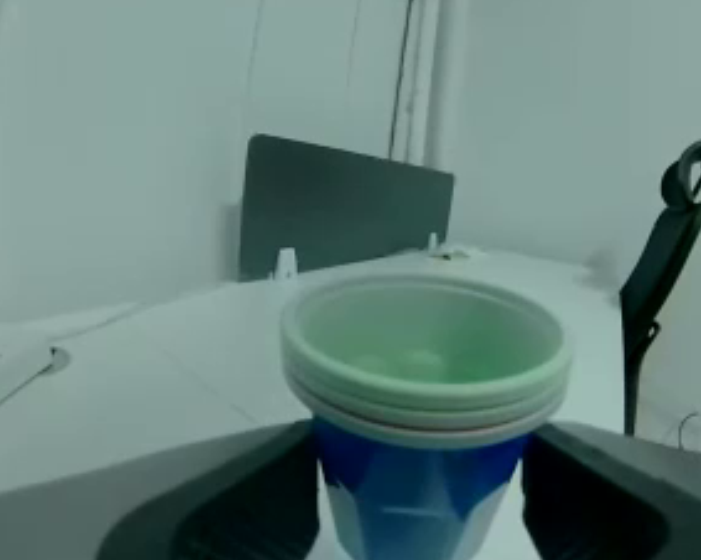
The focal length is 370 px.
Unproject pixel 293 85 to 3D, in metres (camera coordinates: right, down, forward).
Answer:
(-0.133, -0.412, 0.747)

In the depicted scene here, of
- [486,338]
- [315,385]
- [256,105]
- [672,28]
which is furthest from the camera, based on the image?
[672,28]

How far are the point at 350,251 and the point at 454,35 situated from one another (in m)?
0.903

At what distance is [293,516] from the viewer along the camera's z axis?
8.4 cm

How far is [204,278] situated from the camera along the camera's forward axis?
698 mm

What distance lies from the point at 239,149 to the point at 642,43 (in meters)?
1.319

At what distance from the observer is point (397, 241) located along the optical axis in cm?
99.7

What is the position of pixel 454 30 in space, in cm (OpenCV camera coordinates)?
(33.9, -87.7, 111.0)

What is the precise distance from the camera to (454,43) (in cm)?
112.2

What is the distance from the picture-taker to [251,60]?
65.0 cm

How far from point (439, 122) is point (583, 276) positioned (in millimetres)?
697

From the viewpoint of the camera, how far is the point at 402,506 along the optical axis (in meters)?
0.079

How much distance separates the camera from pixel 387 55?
973mm

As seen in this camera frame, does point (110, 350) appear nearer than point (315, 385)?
No

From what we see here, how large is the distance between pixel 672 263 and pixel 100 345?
88.0 cm

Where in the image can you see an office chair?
(677, 234)

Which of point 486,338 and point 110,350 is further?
point 110,350

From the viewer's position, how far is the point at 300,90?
0.769 m
